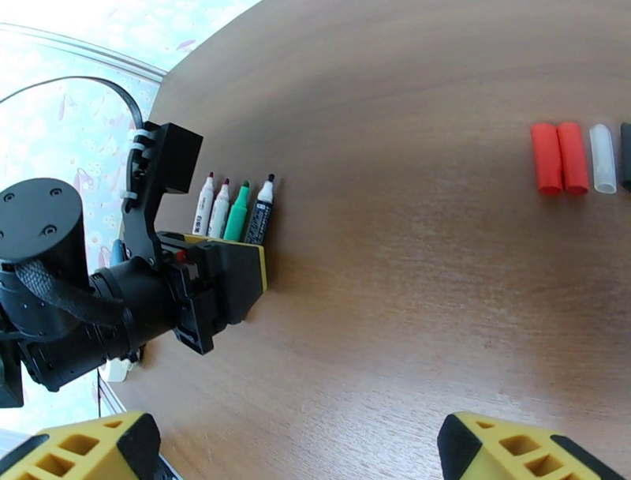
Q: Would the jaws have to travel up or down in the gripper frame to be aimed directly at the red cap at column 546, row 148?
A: up
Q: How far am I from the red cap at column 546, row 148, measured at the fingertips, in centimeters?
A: 17.1 cm
